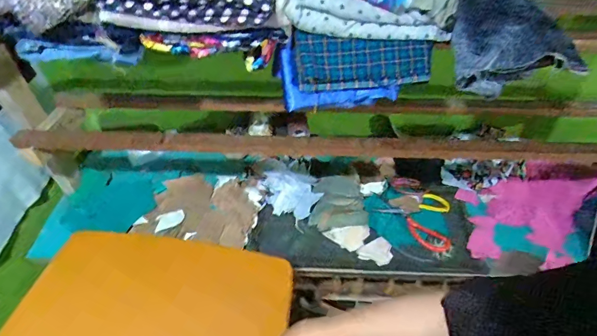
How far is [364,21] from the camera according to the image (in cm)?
57.5

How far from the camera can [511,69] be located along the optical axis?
0.552 meters

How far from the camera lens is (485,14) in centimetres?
62.3

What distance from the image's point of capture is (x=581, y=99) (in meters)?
0.824

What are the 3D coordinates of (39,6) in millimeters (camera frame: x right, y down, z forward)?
(-341, -213, 503)

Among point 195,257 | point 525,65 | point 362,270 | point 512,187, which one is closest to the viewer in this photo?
point 525,65

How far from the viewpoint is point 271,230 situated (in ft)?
3.072

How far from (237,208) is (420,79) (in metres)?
0.554

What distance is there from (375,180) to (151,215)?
0.595 meters

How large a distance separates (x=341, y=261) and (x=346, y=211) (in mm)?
121

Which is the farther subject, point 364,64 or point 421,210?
point 421,210

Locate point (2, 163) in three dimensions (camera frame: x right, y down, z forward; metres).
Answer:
(-0.678, -0.010, 0.875)

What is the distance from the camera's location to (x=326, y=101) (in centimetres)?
63.4

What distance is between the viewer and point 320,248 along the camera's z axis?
900 mm

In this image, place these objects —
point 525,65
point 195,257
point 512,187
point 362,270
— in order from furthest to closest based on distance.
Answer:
1. point 512,187
2. point 362,270
3. point 195,257
4. point 525,65

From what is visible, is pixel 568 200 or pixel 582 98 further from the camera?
pixel 568 200

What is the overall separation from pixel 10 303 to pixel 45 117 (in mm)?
437

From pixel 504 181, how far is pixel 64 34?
0.992 meters

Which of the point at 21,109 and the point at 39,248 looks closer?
the point at 21,109

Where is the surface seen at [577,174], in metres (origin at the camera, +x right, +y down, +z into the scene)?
(0.683, 0.017, 0.934)

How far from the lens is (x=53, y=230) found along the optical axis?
3.236 ft

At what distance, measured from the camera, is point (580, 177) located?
92.7 centimetres

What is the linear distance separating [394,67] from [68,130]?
73.0 centimetres
